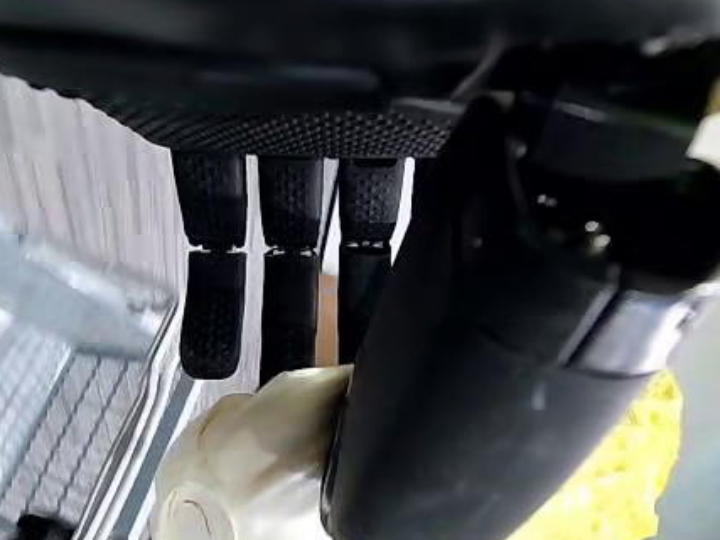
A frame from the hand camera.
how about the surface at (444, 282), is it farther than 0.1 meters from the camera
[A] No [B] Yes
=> A
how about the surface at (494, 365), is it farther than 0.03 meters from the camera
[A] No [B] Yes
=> B
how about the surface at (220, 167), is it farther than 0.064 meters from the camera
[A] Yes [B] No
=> A
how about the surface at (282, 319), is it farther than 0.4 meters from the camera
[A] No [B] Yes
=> A
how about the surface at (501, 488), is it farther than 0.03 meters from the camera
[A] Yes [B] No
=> A
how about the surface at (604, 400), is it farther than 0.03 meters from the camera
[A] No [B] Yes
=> B
